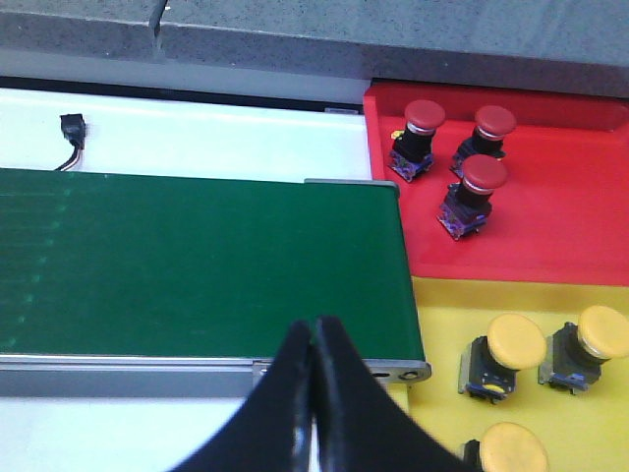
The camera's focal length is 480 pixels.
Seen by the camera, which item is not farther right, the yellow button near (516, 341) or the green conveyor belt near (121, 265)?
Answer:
the green conveyor belt
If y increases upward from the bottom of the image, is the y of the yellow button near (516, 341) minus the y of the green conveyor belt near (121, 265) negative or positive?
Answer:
negative
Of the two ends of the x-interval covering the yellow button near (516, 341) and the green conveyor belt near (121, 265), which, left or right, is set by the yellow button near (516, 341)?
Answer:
right
